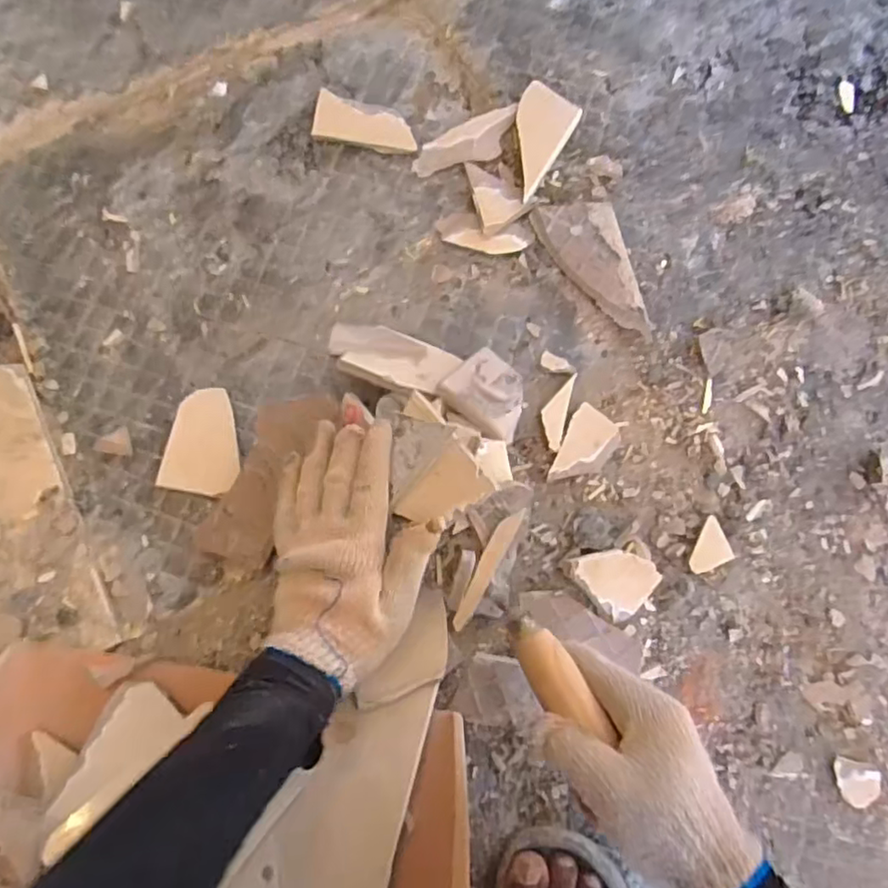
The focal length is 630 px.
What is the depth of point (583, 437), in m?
0.552
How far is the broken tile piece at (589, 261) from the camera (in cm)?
59.0
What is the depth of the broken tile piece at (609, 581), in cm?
52.6
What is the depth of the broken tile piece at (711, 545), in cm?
53.9
